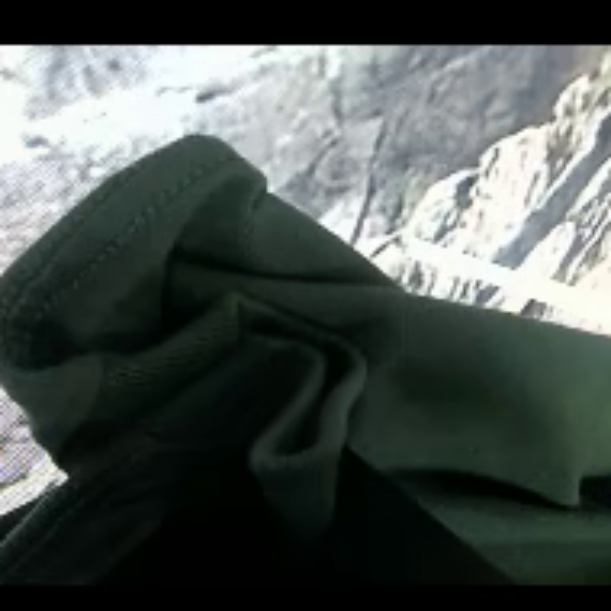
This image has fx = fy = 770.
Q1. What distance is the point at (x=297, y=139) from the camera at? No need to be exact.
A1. The distance from the camera to the point at (x=297, y=139) is 7 in.

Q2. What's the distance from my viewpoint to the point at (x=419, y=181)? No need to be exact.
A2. Measured from the camera, the point at (x=419, y=181) is 8 in away.

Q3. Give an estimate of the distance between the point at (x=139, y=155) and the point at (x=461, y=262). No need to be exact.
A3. The point at (x=461, y=262) lies at a distance from the point at (x=139, y=155) of about 4 in.

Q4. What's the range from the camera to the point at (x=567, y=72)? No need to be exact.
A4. By my estimate, the point at (x=567, y=72) is 8 in from the camera.

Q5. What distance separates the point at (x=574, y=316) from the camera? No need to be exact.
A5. The z-distance from the camera to the point at (x=574, y=316) is 9 in.

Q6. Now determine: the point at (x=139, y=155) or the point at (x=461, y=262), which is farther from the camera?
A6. Of the point at (x=139, y=155) and the point at (x=461, y=262), the one farther from the camera is the point at (x=461, y=262).

